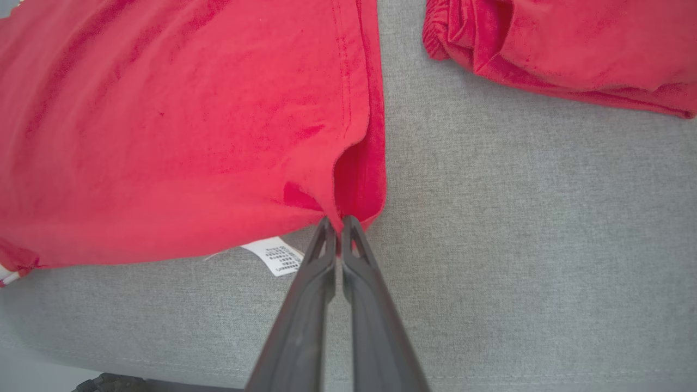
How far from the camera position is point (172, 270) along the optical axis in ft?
0.570

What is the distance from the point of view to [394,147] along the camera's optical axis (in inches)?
6.44

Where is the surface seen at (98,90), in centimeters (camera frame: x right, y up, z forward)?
(-17.7, 7.4, 18.3)

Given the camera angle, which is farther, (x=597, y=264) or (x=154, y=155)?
(x=154, y=155)

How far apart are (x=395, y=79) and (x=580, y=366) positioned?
7.93 inches

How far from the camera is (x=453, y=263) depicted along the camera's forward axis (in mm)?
153

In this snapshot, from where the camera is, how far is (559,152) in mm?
152

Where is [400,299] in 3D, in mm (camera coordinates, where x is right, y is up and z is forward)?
(31, -62, 156)

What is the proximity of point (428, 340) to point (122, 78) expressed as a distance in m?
0.268

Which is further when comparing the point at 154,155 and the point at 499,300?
the point at 154,155

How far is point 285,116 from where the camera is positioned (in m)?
0.172

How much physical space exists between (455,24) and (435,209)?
0.101m

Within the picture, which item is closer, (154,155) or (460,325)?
(460,325)

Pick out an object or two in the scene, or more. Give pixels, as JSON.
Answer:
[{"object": "care label", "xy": [274, 255]}]

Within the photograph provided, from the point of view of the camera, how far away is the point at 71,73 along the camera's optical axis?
18.6 cm

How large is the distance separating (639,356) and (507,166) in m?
0.129

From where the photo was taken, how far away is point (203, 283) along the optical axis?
17.1cm

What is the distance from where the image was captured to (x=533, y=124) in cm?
15.6
